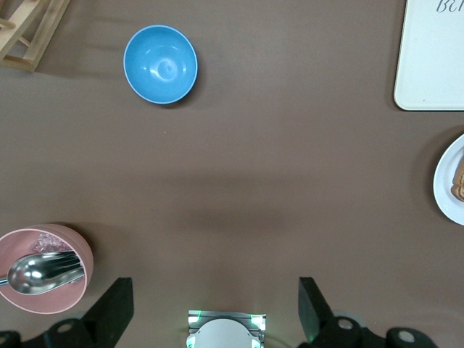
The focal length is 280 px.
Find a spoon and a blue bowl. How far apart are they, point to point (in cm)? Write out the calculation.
Spoon: at (38, 273), depth ~ 59.2 cm
Blue bowl: at (160, 57), depth ~ 53.3 cm
Offset in the image plane ~ 51.4 cm
Depth offset = 59.2 - 53.3 = 5.9 cm
Total distance = sqrt(offset in the image plane**2 + depth offset**2) = sqrt(51.4**2 + 5.9**2) = 51.7 cm
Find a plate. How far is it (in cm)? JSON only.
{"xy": [452, 206], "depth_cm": 60.6}
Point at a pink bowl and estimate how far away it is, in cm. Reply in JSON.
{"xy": [17, 243], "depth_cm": 59.2}
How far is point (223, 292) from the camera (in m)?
0.680
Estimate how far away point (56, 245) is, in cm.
61.6
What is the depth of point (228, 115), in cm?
57.3
